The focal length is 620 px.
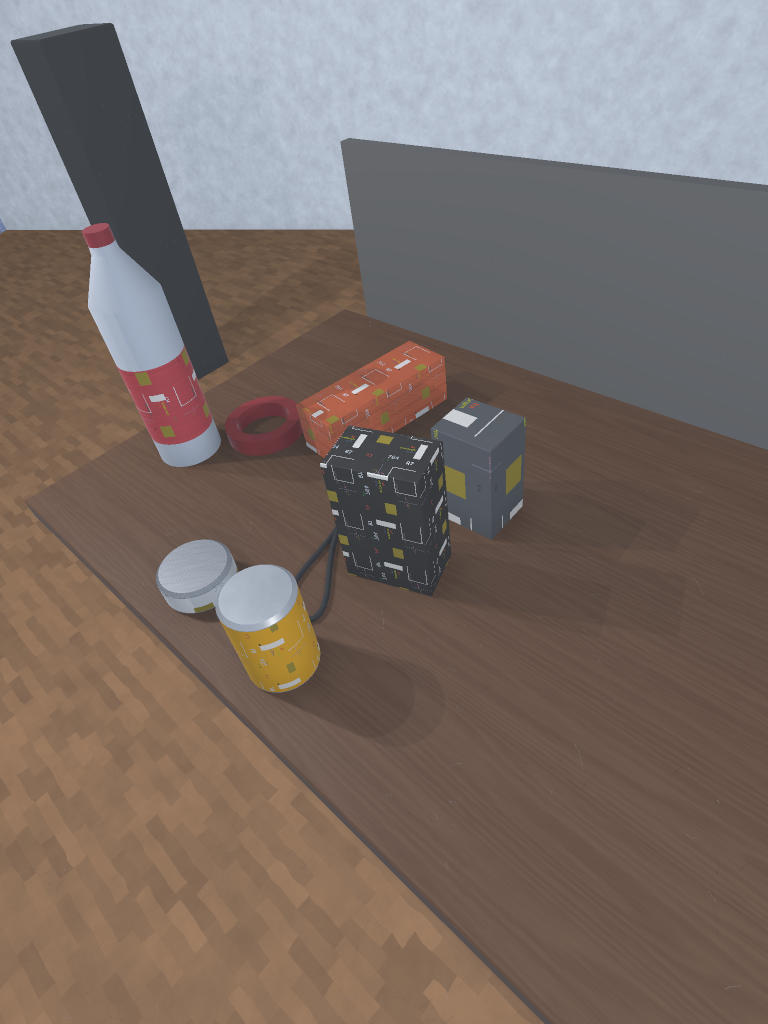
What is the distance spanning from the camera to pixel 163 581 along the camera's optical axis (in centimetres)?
67.0

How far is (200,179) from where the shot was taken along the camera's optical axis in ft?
10.614

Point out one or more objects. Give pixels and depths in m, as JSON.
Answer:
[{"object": "bottle", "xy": [149, 352], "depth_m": 0.749}]

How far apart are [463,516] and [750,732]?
339 millimetres

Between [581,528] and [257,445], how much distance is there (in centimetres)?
44.2

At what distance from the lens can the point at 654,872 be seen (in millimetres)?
451

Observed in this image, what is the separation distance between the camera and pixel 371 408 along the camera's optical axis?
811mm

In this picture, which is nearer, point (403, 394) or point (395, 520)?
point (395, 520)

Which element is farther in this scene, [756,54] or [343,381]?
[756,54]

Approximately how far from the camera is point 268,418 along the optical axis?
0.929 meters

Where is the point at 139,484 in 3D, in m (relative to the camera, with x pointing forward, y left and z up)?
(0.854, 0.338, 0.038)

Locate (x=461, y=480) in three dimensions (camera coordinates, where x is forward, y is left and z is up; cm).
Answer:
(66.9, -8.4, 3.4)

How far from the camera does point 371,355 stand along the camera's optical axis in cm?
102.2

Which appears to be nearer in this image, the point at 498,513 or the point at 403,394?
the point at 498,513

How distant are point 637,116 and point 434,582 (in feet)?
8.563

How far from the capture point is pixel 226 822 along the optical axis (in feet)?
3.703

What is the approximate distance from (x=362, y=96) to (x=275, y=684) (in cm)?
291.6

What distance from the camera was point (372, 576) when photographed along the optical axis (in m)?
0.673
